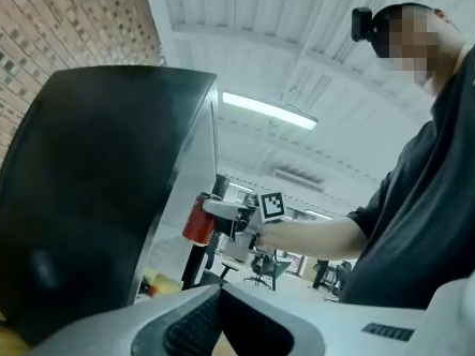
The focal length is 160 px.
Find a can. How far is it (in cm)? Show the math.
Location: (194, 218)
Edge pixels: (188, 216), (214, 227)
Apparent size = √((214 - 188)² + (227 - 216)²) = 28 px
True size ≈ 6.7 cm
Distance from the camera = focal length × true size / apparent size = 160 × 6.7 / 28 = 38.3 cm
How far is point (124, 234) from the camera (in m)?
0.155
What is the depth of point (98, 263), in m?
0.150
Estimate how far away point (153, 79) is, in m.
0.191
